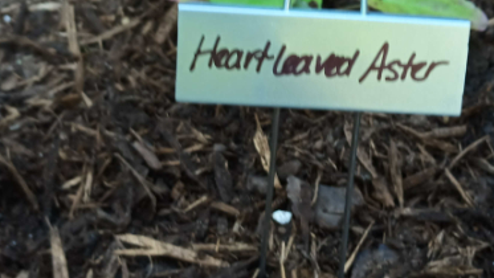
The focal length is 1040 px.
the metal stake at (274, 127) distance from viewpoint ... 33 cm
